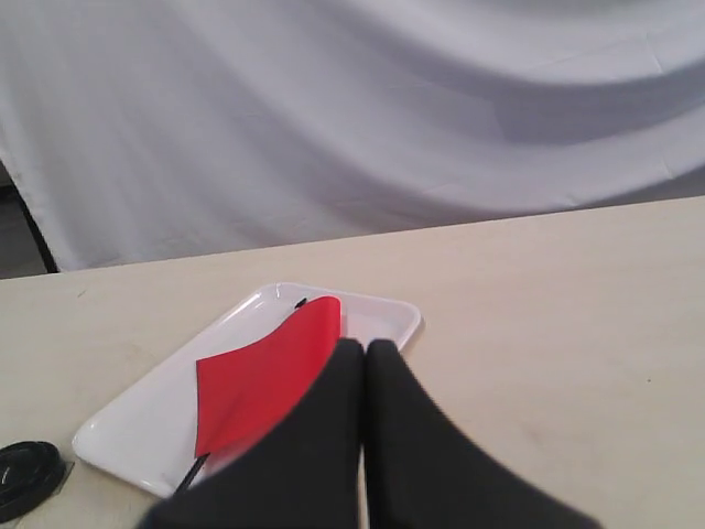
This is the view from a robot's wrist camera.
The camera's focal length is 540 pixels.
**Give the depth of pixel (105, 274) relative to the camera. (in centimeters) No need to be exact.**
72 centimeters.

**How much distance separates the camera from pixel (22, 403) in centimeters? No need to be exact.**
49 centimeters.

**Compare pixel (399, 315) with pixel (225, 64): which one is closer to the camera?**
Pixel (399, 315).

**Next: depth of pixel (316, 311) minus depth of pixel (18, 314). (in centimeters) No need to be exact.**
-14 centimeters.

